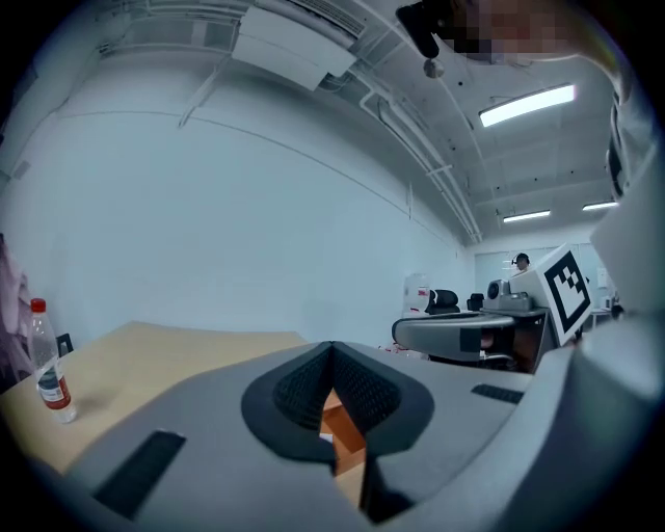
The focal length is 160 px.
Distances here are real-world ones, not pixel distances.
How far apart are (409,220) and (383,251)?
775mm

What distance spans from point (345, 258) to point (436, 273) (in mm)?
1979

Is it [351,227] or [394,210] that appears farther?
[394,210]

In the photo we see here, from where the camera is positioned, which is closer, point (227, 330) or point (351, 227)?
point (227, 330)

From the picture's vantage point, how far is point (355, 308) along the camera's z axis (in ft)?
4.364

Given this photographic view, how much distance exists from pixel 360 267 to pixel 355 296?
0.859 ft

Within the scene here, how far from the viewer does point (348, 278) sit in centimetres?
131.1

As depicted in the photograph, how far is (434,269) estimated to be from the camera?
7.585 feet

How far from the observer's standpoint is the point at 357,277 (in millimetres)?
1369

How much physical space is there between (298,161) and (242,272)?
0.950 meters

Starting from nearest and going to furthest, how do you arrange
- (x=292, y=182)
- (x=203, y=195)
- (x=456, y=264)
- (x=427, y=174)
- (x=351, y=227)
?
(x=203, y=195)
(x=292, y=182)
(x=351, y=227)
(x=427, y=174)
(x=456, y=264)

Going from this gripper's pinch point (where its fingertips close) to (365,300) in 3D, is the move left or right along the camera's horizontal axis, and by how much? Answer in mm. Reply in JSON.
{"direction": "right", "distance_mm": 303}

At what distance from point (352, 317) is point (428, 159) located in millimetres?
2093

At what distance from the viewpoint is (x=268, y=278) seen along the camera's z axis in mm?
954

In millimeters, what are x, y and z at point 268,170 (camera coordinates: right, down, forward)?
(-445, -672, 977)

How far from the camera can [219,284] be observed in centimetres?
79.0

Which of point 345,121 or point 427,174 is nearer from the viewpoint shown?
point 345,121

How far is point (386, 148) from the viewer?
184.3 centimetres

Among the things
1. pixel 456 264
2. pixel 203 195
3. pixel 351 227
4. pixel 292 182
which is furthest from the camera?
pixel 456 264

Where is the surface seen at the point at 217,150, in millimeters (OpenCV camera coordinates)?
(-761, -773, 775)

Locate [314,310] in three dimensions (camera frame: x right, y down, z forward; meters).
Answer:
(-0.123, 0.326, 1.108)

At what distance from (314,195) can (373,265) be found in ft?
2.743

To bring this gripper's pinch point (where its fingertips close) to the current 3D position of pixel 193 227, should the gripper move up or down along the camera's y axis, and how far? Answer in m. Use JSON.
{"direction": "up", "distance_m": 0.272}

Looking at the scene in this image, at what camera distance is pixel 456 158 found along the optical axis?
2170mm

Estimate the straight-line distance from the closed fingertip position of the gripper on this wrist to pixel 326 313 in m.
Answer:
1.102

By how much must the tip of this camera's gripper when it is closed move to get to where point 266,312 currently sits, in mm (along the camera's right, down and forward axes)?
(-414, 243, 814)

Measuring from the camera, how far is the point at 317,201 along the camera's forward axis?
1.191 m
